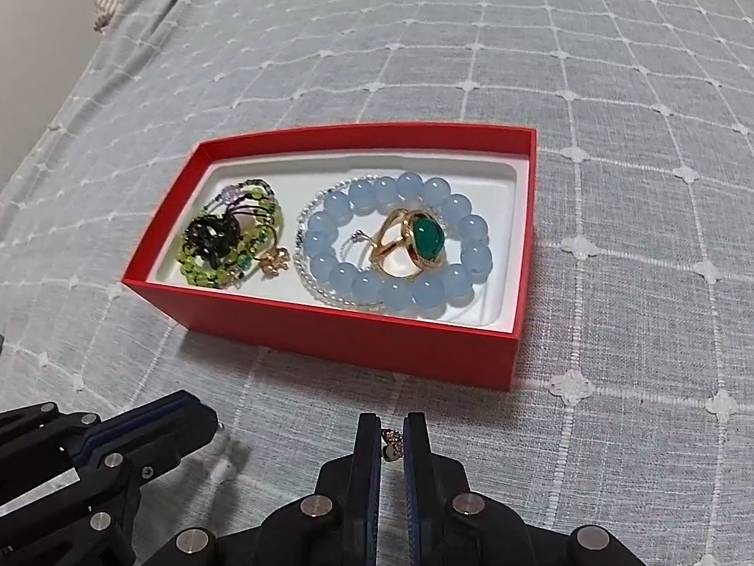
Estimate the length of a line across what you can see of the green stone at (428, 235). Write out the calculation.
Physical size ≈ 1.6 cm
Edge pixels: (428, 217), (428, 261)
Size in the image = 261 - 217 = 44 px
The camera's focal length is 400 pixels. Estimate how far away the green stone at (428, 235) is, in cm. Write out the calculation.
Distance = focal length * physical size / size in the image = 400 * 1.6 / 44 = 14.5 cm
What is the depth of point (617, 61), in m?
0.25
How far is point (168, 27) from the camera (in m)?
0.53
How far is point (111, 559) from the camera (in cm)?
8.0
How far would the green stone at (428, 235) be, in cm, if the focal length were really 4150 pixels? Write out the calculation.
Distance = focal length * physical size / size in the image = 4150 * 1.6 / 44 = 150.9 cm
